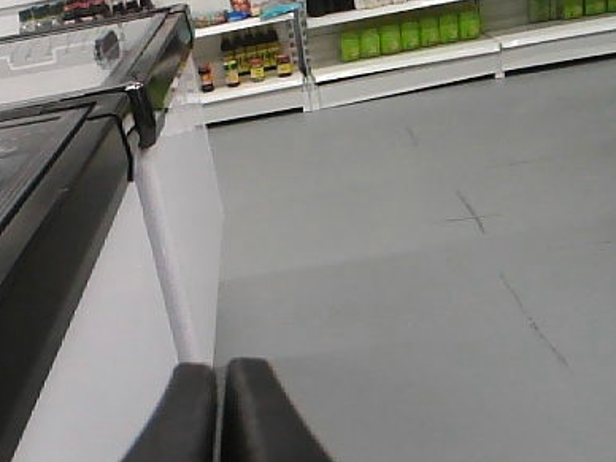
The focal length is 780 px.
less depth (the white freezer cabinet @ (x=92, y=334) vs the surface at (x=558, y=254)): the white freezer cabinet @ (x=92, y=334)
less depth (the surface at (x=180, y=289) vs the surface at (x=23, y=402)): the surface at (x=23, y=402)
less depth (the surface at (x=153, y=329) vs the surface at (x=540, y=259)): the surface at (x=153, y=329)
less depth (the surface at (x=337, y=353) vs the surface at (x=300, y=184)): the surface at (x=337, y=353)
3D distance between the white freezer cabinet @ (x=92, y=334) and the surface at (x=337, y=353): 4.2 feet
